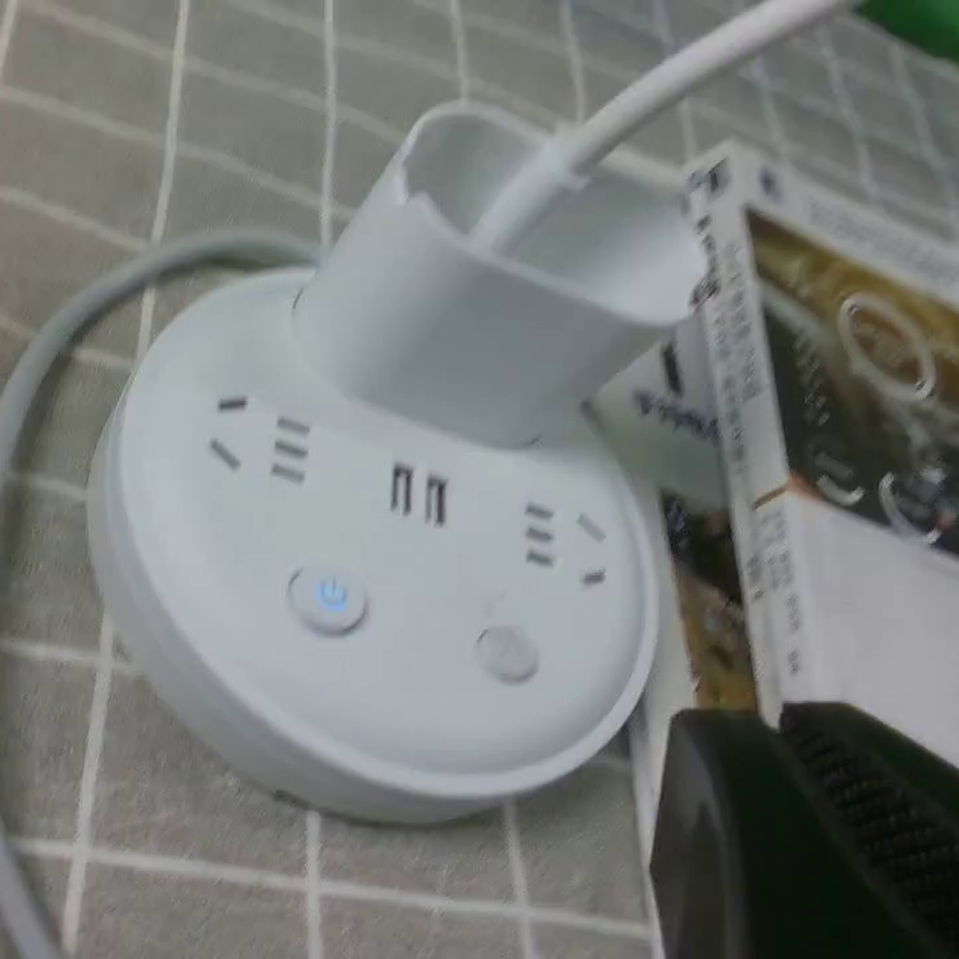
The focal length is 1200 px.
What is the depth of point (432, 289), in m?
0.24
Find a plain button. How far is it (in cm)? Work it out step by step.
Location: (328, 594)
Opposite edges: (287, 590), (365, 610)
Apparent size = √((365 - 287)² + (610 - 590)²) = 81 px
Physical size ≈ 1.6 cm
Distance = focal length · physical size / apparent size = 1200 · 1.6 / 81 = 23.7 cm
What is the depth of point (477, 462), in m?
0.27
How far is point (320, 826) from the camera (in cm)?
24.6
